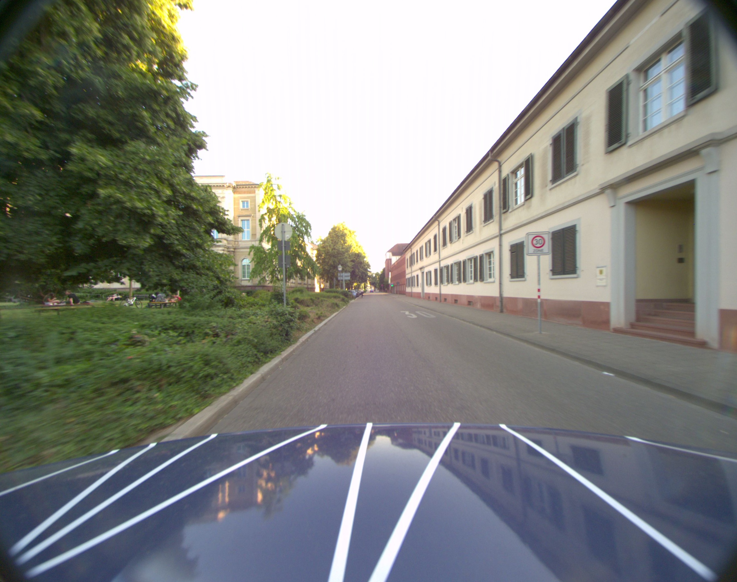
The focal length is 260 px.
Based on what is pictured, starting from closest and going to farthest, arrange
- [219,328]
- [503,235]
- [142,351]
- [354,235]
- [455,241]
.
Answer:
[142,351], [219,328], [503,235], [455,241], [354,235]

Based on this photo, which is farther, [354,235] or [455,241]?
[354,235]

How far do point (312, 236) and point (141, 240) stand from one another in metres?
30.8

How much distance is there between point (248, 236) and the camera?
4156 centimetres

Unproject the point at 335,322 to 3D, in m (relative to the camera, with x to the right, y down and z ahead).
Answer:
(-1.68, 1.42, 12.80)

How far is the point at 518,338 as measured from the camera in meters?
7.81

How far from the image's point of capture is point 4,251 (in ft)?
18.1

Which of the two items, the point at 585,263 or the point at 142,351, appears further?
the point at 585,263

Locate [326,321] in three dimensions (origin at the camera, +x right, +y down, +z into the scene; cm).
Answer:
(-218, 137, 1303)

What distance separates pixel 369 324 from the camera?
12198 mm

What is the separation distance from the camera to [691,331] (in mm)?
5751

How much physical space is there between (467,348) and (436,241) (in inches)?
819

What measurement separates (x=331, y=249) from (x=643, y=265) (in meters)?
41.2

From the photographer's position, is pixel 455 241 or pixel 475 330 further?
pixel 455 241

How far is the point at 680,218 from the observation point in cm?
680

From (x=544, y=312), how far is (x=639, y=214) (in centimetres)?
426

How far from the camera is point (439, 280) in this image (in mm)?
25083

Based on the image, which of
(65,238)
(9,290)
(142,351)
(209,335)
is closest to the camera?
(142,351)

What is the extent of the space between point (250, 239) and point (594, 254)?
4305 cm

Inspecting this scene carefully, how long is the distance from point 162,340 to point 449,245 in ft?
66.6

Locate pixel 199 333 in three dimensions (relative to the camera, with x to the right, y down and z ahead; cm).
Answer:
(-368, 86, 558)

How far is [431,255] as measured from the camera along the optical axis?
28.2 meters

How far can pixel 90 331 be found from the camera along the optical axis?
5.08 meters
